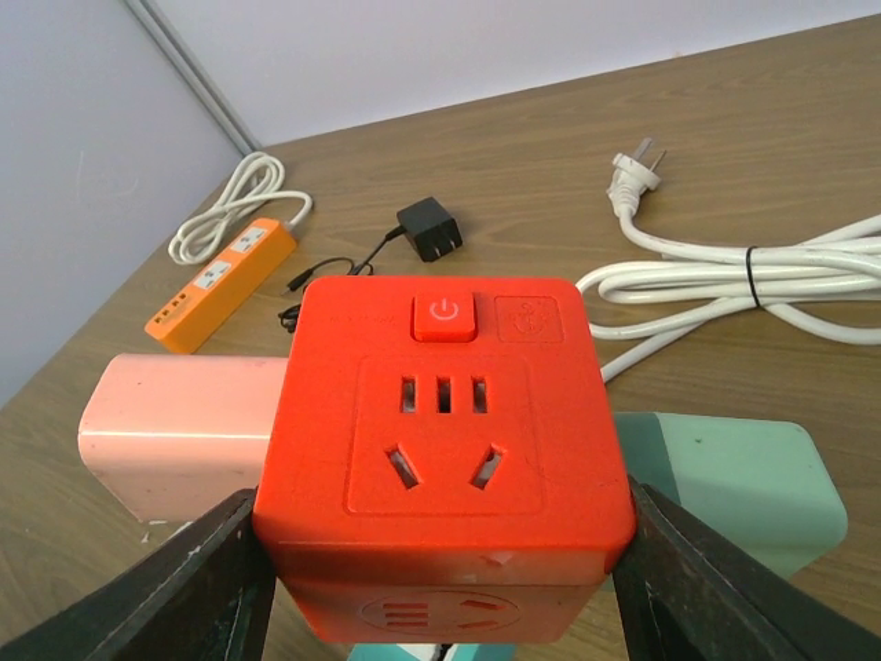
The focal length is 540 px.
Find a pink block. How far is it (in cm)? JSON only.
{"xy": [181, 428], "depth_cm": 10.6}
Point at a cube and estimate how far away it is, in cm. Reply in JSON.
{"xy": [443, 456], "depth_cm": 8.5}
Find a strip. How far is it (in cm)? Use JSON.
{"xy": [223, 285], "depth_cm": 49.9}
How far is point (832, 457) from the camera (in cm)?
21.2
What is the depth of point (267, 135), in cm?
84.2
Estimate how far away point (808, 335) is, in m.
0.250
